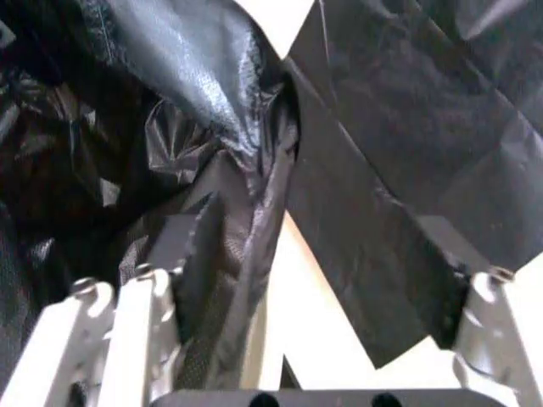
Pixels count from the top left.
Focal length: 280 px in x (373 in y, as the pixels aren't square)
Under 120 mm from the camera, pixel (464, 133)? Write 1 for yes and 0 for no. 0
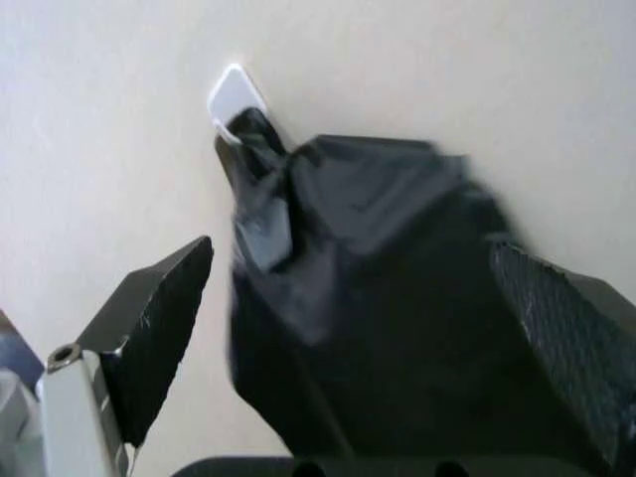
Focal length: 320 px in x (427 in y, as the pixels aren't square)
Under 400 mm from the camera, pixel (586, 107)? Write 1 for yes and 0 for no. 1
